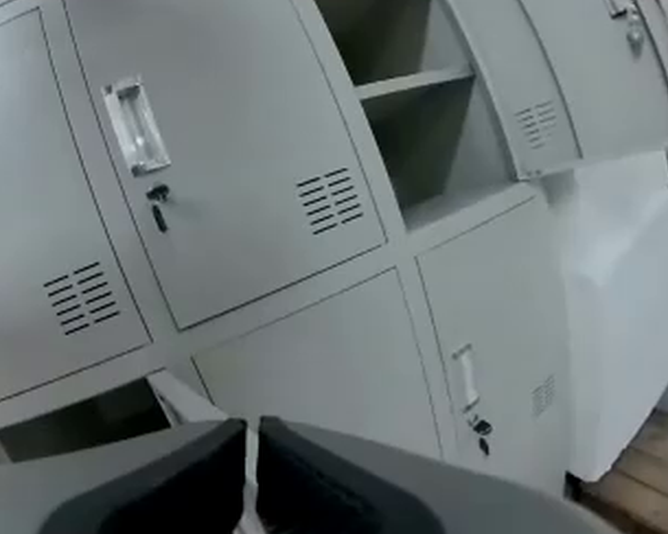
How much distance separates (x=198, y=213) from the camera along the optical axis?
0.318 meters

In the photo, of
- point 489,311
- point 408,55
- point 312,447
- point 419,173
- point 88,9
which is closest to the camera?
point 312,447

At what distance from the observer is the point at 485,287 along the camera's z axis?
48.8cm

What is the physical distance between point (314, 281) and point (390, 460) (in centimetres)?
30.0

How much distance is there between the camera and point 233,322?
0.343m

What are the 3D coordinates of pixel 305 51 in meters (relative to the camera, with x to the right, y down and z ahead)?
(-0.025, -0.259, 0.352)

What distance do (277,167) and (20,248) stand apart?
29.5cm

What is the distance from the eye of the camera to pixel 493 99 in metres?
0.491

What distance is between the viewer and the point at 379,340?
41.9 cm

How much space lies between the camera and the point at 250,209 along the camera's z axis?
34.0 cm

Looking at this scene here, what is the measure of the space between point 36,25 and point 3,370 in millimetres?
408

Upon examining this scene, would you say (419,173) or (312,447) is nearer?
(312,447)

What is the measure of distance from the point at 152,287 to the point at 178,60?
25.5 centimetres

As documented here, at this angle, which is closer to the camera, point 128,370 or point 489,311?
point 128,370

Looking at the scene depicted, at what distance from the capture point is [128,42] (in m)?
0.269

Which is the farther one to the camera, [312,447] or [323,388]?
[323,388]

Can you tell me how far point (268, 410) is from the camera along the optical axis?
0.366 meters

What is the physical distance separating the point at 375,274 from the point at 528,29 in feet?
1.418

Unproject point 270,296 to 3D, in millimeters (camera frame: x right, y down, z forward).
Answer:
(-69, 33, 357)

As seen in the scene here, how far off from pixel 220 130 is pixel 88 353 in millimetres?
283

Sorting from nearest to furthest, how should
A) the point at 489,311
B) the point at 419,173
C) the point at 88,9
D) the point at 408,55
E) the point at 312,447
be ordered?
the point at 312,447 → the point at 88,9 → the point at 489,311 → the point at 408,55 → the point at 419,173

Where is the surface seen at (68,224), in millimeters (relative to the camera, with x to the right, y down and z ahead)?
(-268, -43, 264)

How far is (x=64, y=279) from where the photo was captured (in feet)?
0.874
